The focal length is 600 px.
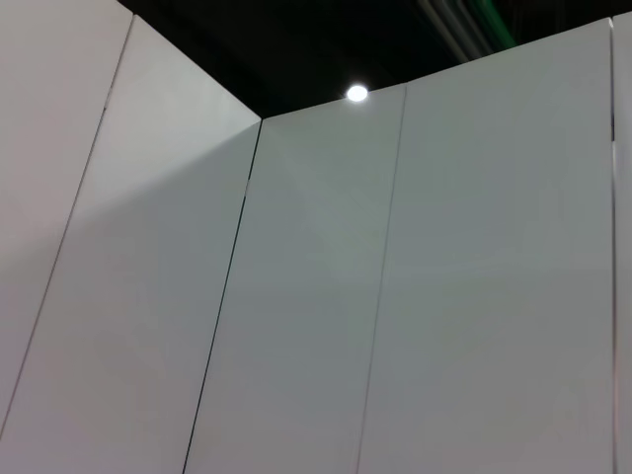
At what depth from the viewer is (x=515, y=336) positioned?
90.2 cm

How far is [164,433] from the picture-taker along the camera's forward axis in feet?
3.798

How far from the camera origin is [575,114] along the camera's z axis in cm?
98.0

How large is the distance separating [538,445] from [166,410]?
2.238 ft

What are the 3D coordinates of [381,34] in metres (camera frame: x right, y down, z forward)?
(0.398, -1.141, 3.336)

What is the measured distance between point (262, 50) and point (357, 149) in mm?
2482

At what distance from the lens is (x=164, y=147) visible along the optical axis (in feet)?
4.039

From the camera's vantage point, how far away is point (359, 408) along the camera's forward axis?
40.17 inches

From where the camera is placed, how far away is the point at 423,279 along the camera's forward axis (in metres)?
1.041

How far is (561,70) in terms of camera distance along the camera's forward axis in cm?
102.7

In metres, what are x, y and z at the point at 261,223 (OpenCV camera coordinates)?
(-0.108, -0.038, 1.344)

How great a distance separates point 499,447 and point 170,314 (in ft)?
2.169

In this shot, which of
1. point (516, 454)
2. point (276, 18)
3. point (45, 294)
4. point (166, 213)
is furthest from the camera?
point (276, 18)

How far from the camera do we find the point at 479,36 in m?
2.978

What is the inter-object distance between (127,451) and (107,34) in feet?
2.530

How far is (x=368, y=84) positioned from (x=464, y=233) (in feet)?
9.244

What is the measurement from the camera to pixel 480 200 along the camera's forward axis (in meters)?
1.029

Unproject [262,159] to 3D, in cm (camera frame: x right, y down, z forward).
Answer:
(-11.2, -19.2, 142.2)

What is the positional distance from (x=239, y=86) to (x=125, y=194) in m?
2.801

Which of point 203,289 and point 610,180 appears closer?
point 610,180

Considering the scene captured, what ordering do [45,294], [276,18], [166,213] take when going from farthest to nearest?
[276,18]
[166,213]
[45,294]

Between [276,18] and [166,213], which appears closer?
[166,213]

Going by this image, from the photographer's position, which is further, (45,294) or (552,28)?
(552,28)
